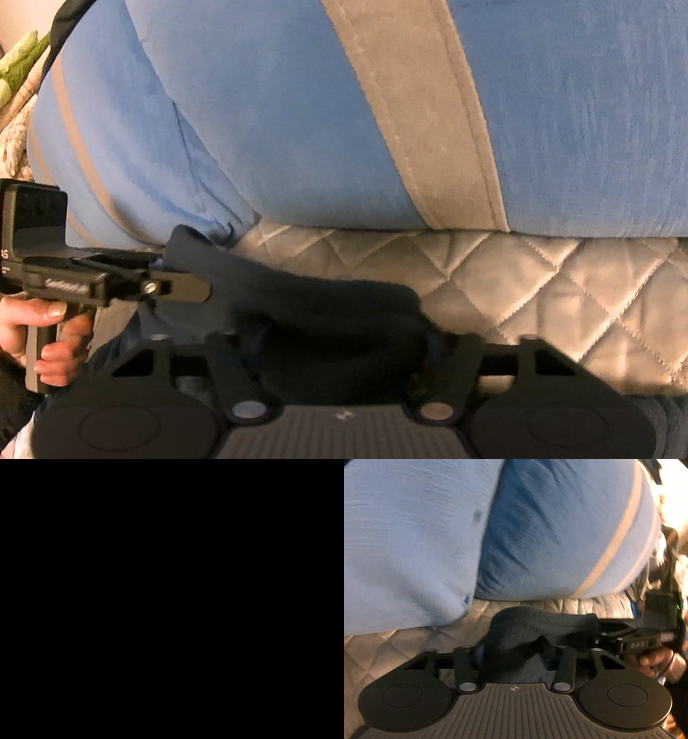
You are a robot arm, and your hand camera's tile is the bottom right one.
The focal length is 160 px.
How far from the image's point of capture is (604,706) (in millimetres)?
43

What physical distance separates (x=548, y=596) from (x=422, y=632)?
18.1 centimetres

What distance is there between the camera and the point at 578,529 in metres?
0.15

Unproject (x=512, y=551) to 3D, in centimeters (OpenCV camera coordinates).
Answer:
(-0.2, -4.9, 14.5)

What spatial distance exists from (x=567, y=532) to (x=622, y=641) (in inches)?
5.46

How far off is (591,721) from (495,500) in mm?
154

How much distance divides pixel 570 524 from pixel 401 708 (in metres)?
0.19

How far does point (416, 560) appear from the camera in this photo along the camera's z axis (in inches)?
3.16

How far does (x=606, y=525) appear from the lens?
0.558ft

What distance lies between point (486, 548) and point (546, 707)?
0.441 ft

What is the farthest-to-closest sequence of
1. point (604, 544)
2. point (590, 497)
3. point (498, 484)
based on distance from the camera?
1. point (604, 544)
2. point (590, 497)
3. point (498, 484)

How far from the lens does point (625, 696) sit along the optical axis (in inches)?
1.75

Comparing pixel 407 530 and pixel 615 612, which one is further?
pixel 615 612

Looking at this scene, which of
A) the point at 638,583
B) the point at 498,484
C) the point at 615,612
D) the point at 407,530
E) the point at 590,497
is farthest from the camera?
the point at 638,583

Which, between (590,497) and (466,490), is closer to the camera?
(466,490)

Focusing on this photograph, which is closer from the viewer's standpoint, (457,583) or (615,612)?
(457,583)

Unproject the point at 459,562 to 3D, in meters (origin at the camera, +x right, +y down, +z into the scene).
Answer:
(-0.042, -0.030, 0.111)

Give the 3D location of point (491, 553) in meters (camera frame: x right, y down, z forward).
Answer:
(-0.022, -0.047, 0.145)

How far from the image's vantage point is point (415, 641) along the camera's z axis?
0.455 ft

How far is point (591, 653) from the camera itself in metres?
0.09

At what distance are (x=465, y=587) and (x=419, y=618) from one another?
47 millimetres

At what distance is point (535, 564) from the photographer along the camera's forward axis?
0.535 ft

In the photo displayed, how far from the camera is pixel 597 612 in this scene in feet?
1.07
